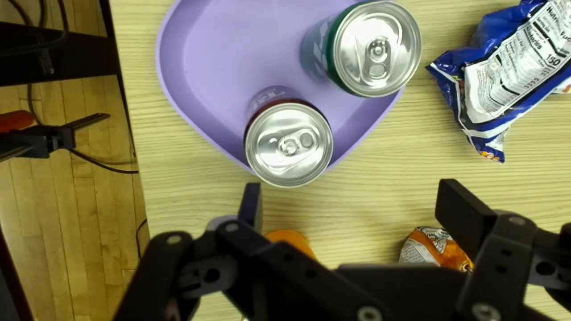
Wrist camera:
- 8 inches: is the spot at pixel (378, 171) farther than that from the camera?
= yep
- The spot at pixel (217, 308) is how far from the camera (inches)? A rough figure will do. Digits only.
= 14
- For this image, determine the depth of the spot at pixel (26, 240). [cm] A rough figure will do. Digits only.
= 108
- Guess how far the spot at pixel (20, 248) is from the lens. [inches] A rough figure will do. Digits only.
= 43
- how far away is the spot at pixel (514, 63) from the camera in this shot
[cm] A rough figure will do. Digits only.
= 26
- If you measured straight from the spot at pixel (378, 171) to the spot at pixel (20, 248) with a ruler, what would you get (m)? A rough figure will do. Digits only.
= 1.27
